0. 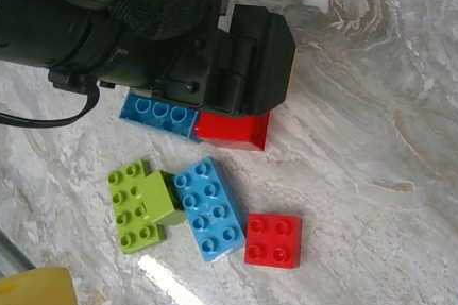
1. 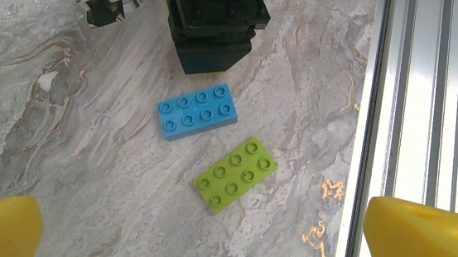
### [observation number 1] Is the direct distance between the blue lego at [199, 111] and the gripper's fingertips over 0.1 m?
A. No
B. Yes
B

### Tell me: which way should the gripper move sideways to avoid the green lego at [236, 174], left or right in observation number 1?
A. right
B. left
B

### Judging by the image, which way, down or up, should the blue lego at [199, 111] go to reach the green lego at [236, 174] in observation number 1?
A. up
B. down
B

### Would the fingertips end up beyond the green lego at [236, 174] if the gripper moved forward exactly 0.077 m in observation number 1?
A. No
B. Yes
A

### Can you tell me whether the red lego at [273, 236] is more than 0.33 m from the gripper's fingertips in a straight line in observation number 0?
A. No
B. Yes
A

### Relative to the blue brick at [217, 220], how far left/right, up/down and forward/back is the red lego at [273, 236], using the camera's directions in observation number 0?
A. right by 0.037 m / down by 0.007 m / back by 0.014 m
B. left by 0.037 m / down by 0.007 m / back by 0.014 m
A

